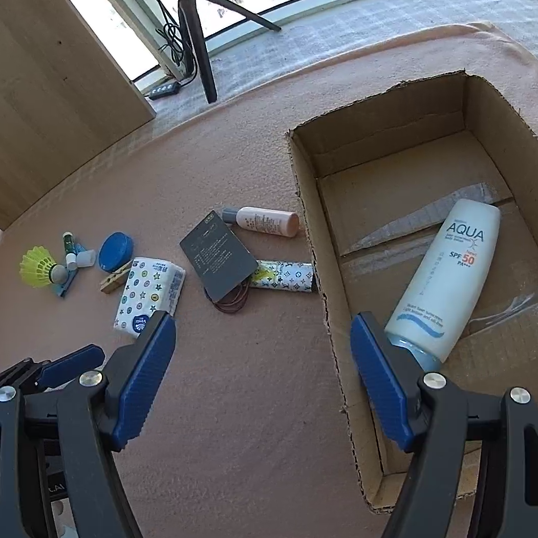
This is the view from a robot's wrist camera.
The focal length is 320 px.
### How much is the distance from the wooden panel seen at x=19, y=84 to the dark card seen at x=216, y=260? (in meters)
0.468 meters

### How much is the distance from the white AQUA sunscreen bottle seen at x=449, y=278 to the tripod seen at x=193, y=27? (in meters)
0.419 meters

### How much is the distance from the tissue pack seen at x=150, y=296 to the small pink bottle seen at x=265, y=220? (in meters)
0.120 meters

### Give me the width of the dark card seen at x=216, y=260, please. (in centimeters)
5.0 centimeters

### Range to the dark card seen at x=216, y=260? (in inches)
10.8 inches

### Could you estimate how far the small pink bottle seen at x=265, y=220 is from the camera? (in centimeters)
26.0 centimeters

